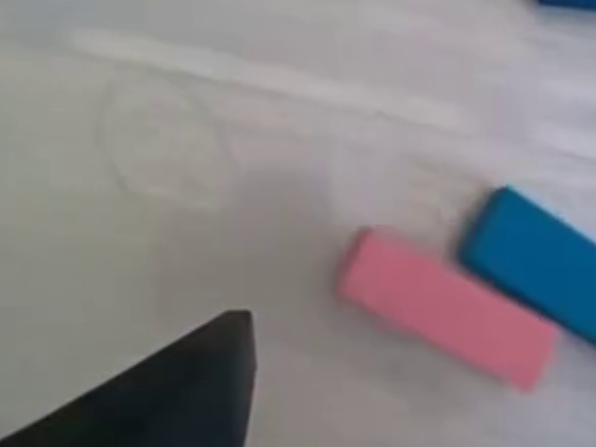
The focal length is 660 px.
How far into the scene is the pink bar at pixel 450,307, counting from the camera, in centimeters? 21.6 cm.
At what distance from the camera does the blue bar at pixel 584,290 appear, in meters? 0.215 m.
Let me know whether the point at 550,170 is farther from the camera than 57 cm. No.
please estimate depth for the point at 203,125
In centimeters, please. 22.8 cm.
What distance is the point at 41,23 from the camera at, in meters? 0.226 m.
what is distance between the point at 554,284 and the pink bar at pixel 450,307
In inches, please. 1.4 in.
